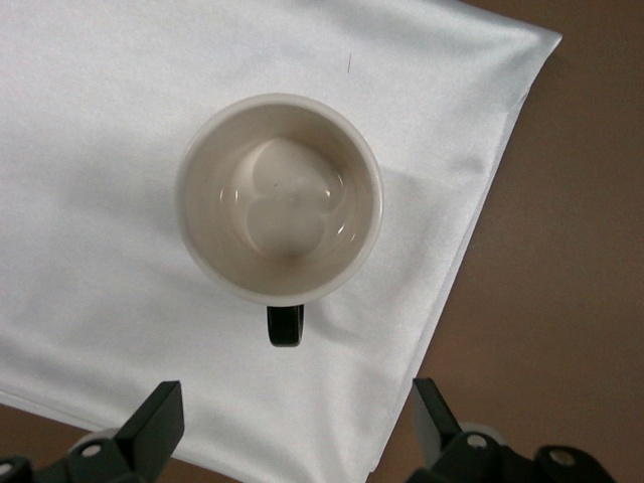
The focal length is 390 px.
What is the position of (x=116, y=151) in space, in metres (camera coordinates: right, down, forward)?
(-0.137, -0.060, 0.255)

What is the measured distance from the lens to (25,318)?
26.0 centimetres

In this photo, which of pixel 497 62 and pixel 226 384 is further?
pixel 226 384

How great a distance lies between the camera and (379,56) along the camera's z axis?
0.25 metres

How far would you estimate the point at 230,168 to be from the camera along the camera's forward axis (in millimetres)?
249

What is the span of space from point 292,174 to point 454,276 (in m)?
0.13

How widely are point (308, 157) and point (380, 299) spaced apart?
106 mm

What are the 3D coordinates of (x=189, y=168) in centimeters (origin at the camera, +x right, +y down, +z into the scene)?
(-6.8, -3.8, 19.6)

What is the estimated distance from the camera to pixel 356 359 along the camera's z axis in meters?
0.27

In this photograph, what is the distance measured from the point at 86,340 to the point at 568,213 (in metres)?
0.34

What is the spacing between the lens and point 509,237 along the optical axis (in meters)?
0.27

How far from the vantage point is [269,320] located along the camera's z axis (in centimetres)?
20.1

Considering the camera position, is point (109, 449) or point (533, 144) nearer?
point (109, 449)

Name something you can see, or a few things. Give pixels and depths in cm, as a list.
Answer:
- white mug [279,197]: 25.8 cm

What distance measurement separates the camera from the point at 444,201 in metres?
0.26

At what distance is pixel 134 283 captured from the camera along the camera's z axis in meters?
0.26

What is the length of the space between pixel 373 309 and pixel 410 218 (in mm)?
66

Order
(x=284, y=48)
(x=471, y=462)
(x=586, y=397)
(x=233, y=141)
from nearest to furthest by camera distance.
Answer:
(x=471, y=462) → (x=233, y=141) → (x=284, y=48) → (x=586, y=397)
